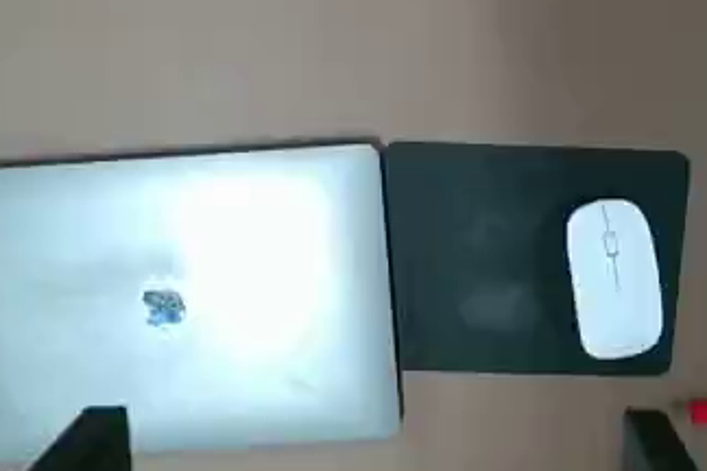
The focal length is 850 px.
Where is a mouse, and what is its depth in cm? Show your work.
Pixel: (614, 271)
Opposite edges: (604, 199), (626, 356)
Apparent size = √((626 − 604)² + (356 − 199)²) = 159 px
Real size ≈ 11.1 cm
Distance from the camera = focal length × real size / apparent size = 850 × 11.1 / 159 = 59.3 cm
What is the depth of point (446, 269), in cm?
58.5
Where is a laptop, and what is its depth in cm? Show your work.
Pixel: (201, 293)
Opposite edges: (154, 158), (172, 448)
Apparent size = √((172 − 154)² + (448 − 158)²) = 291 px
Real size ≈ 20.8 cm
Distance from the camera = focal length × real size / apparent size = 850 × 20.8 / 291 = 60.8 cm
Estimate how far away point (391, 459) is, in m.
0.61
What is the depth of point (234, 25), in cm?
55.5
